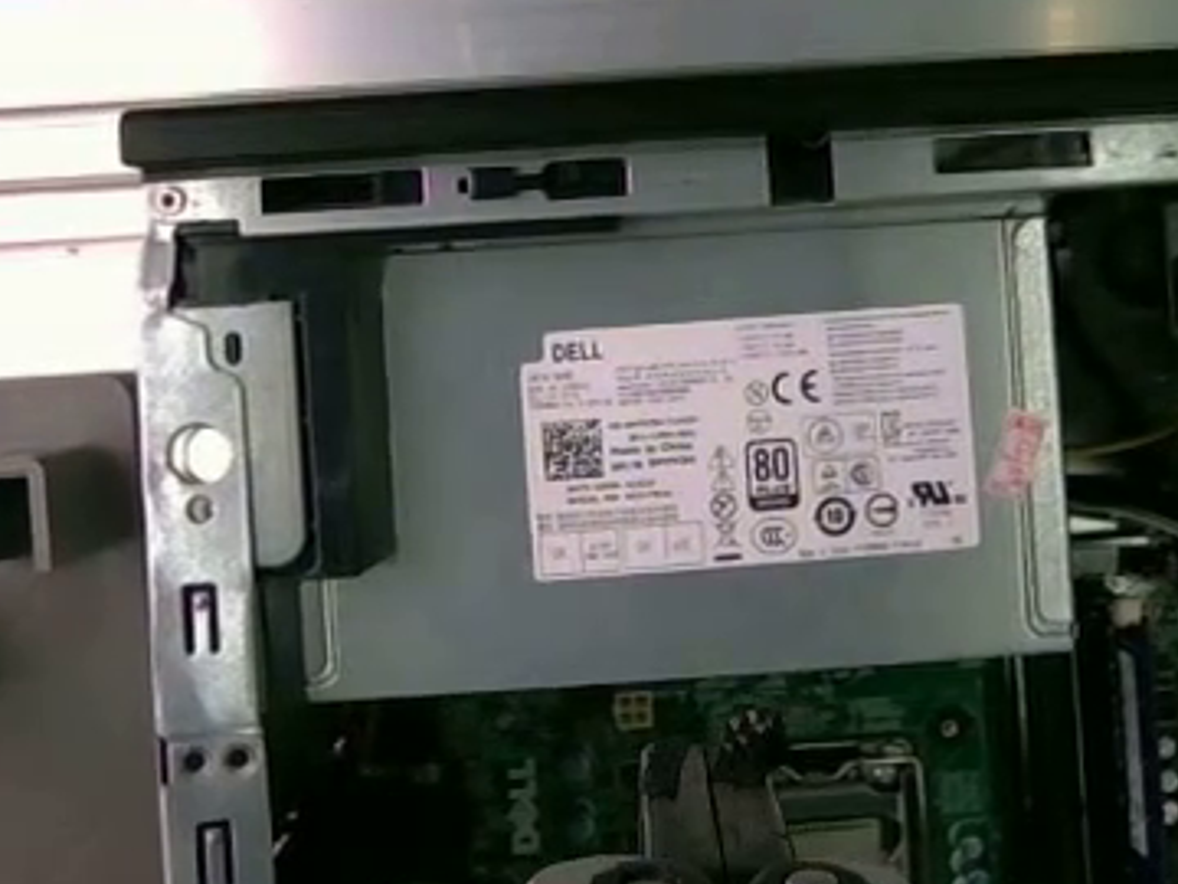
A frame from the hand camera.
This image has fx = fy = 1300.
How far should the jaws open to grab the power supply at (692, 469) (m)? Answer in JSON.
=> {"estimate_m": 0.077}
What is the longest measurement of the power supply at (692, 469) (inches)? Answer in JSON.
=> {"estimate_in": 4.5}
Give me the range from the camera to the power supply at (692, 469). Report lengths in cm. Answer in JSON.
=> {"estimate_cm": 22.3}
